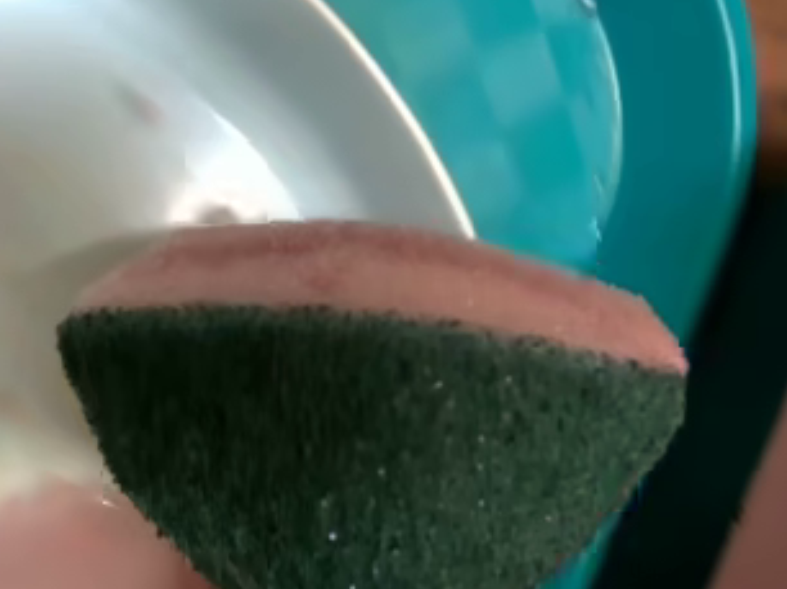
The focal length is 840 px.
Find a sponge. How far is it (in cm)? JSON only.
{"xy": [381, 399], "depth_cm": 6.6}
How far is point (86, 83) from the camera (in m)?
0.115
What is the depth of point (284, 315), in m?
0.066
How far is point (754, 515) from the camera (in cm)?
16.1
